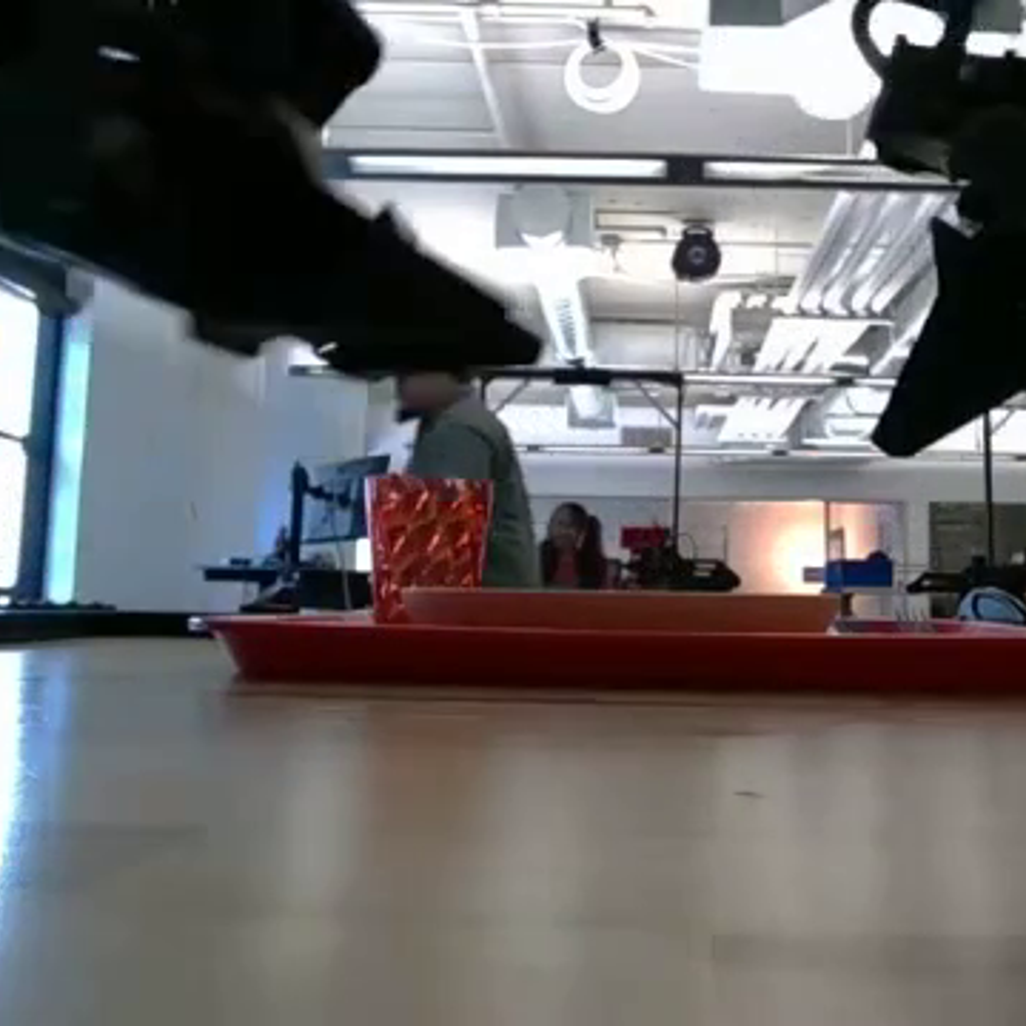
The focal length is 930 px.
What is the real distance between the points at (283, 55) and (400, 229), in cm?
5.9
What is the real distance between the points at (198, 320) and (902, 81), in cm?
22.8
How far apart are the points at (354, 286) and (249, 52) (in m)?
0.08
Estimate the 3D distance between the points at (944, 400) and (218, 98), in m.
0.24
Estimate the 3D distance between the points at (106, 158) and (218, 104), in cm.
6.8
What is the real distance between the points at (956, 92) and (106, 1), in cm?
23.7
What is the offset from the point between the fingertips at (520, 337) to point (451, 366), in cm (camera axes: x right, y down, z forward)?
-2.5, 0.5, 2.4
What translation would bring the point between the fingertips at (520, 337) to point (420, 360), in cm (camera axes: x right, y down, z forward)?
-3.6, 0.2, 2.7
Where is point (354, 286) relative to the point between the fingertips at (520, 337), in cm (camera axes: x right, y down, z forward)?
-4.0, -0.8, -2.8
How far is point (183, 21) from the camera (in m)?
0.26
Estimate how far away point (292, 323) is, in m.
0.24
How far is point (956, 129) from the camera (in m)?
0.25
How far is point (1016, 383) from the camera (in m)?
0.35
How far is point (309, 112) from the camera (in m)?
0.30
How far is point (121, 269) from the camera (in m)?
0.27
